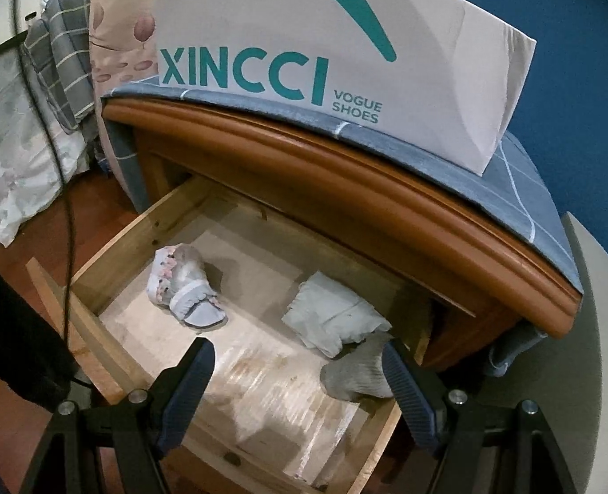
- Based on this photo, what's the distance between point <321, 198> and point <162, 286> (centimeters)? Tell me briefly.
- Approximately 21.9 cm.
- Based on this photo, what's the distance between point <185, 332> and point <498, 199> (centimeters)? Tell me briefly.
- Approximately 31.8 cm.
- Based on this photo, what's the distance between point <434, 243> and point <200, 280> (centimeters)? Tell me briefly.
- Approximately 24.8 cm.
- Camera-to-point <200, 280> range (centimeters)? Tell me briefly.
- Approximately 29.2 cm.
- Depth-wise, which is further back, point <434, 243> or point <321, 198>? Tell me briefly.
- Point <321, 198> lies farther out.
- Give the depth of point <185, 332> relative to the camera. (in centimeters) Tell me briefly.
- Roughly 28.0 cm.
